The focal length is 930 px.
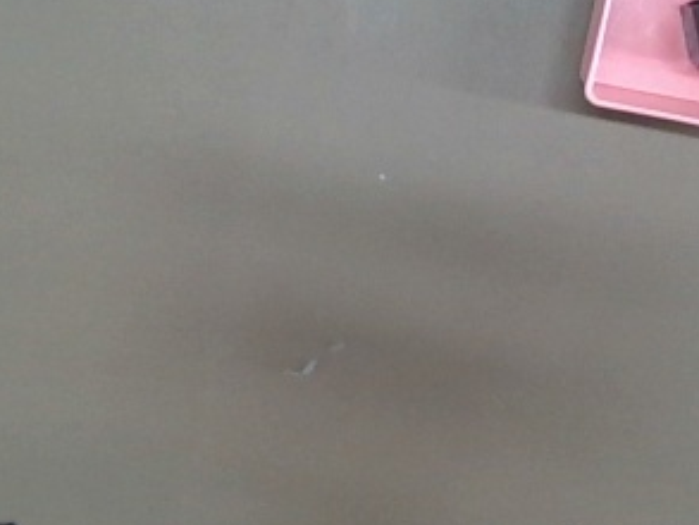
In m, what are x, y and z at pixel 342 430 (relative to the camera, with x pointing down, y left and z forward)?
(0.110, 0.004, 0.617)

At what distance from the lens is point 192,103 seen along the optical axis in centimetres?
56.8

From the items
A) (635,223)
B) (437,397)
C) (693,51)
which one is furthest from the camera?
(437,397)

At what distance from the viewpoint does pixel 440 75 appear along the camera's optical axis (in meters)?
0.55

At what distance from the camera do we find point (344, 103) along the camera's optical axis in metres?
0.56

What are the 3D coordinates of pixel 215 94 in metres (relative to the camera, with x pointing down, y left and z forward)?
(-0.104, 0.082, 0.566)

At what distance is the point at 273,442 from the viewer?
0.62 meters

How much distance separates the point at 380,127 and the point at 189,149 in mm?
120

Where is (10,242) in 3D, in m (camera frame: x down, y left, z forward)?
(-0.014, 0.219, 0.600)

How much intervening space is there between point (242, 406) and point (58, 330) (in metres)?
0.13

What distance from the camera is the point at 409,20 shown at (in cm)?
54.6

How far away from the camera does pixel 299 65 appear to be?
21.95 inches

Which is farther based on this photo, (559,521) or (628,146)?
(559,521)

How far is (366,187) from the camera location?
574 mm

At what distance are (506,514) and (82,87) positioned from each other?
391 mm

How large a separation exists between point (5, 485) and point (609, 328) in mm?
421

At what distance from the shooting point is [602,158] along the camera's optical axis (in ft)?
1.84

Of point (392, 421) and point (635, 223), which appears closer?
point (635, 223)

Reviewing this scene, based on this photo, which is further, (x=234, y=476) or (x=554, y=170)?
(x=234, y=476)

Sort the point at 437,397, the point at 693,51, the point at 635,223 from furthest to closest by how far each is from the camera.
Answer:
the point at 437,397 → the point at 635,223 → the point at 693,51

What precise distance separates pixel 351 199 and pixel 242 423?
169mm

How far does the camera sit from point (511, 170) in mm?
565

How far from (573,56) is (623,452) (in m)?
0.26
